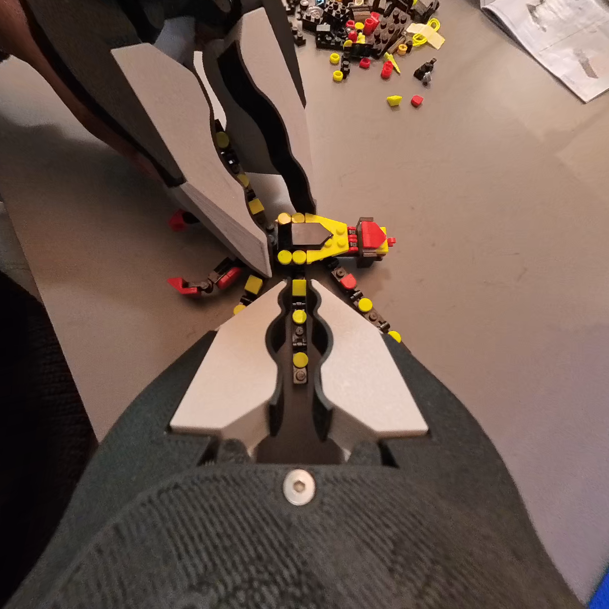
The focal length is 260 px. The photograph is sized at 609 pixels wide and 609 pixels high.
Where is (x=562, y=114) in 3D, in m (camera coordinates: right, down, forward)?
(0.219, -0.161, 0.228)

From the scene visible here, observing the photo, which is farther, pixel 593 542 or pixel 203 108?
pixel 593 542

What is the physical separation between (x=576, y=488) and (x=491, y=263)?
0.441 ft

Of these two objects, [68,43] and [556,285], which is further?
[556,285]

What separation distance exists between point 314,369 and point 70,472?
0.465 ft

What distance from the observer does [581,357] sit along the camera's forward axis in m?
0.168

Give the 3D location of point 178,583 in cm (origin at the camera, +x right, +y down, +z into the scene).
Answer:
(-1.9, 4.1, 3.9)

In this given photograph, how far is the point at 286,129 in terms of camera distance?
129 millimetres

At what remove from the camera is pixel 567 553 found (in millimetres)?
136

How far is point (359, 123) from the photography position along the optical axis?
20.6 cm

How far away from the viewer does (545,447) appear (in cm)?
15.0

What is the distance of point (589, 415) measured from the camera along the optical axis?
0.158 metres

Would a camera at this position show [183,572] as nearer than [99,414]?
Yes

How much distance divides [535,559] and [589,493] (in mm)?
164

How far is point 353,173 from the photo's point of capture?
0.629 feet

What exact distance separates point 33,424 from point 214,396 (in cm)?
13.1

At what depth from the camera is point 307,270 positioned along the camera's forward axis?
167 mm

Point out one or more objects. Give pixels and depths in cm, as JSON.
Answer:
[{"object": "paper booklet", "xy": [557, 41], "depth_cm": 25.0}]
